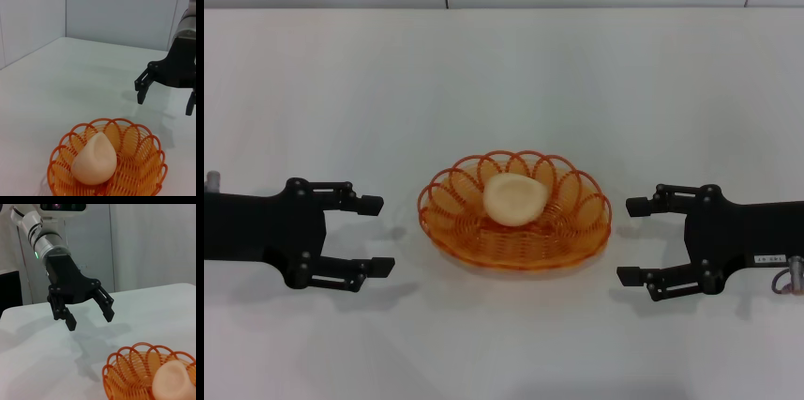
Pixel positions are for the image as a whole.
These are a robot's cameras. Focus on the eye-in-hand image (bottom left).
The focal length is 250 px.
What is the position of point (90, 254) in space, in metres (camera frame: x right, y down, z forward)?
(-0.051, -0.316, 1.655)

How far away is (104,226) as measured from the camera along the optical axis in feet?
5.28

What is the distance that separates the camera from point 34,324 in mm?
590

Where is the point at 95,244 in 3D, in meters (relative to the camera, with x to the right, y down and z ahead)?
(-0.018, -0.377, 1.639)

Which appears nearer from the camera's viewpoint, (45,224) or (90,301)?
(45,224)

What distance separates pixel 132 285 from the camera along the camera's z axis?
1.43 metres

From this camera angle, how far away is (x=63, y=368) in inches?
16.59

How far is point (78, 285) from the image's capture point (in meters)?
0.35

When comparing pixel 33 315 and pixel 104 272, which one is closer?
pixel 33 315

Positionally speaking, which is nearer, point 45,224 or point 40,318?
point 45,224

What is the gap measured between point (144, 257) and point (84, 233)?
54.0 centimetres

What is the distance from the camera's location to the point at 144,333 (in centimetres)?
52.6

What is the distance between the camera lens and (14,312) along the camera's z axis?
0.67m

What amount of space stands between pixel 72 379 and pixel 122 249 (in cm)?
120.4

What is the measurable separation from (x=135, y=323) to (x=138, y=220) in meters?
0.80

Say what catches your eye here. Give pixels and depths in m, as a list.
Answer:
- basket (132, 371): 0.358 m

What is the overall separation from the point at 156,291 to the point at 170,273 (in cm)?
27.4

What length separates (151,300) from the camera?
706 mm
